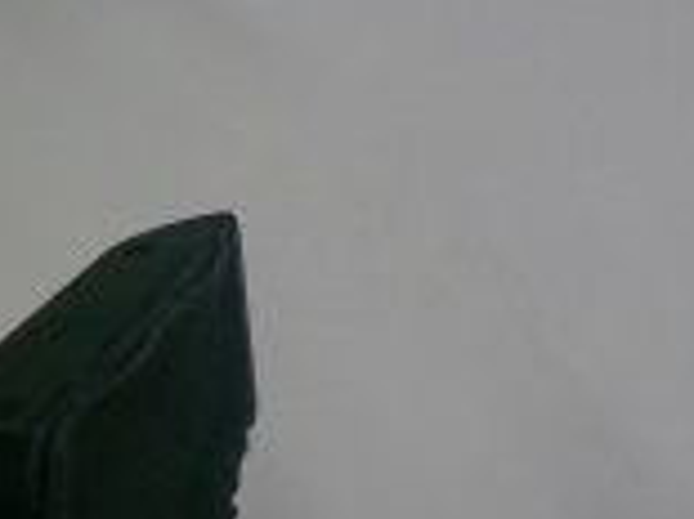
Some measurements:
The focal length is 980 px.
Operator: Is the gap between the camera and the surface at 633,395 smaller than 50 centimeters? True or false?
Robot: true
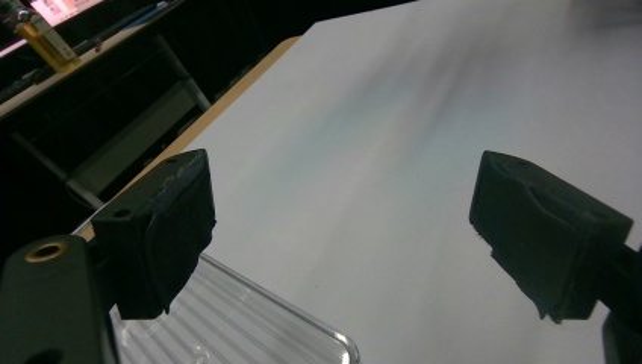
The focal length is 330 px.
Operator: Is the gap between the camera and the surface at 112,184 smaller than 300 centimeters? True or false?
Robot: true
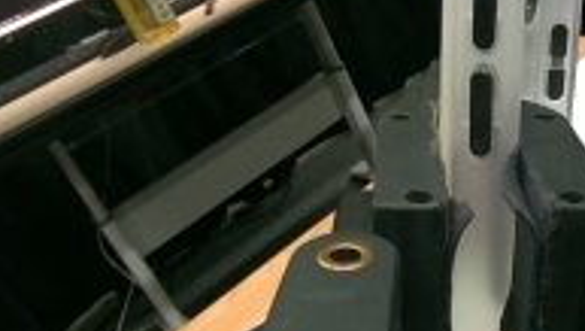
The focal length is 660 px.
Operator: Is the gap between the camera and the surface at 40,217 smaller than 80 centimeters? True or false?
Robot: false
